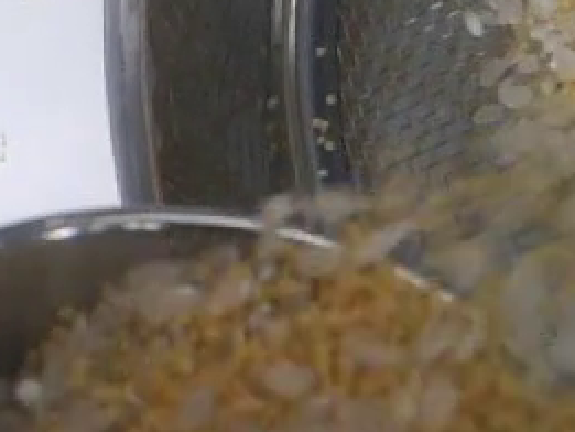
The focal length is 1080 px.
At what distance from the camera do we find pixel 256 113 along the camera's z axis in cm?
18.7

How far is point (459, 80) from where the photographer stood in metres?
0.173

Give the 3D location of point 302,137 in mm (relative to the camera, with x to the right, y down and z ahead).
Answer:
(2, -13, 189)

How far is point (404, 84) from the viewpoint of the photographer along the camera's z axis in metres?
0.180

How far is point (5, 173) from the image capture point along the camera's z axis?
0.265 meters

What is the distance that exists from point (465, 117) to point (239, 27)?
39mm

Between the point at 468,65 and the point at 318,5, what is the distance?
28 millimetres

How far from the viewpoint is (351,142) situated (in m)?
0.188

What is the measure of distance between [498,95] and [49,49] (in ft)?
0.383

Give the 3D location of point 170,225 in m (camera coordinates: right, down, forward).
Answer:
(-0.011, 0.001, 0.105)

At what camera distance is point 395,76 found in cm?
18.0

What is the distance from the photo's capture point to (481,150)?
0.567ft

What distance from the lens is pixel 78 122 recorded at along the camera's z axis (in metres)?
0.245

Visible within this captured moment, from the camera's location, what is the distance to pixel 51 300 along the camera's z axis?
10.4 centimetres

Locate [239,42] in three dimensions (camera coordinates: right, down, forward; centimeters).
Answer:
(-0.8, -2.8, 18.0)
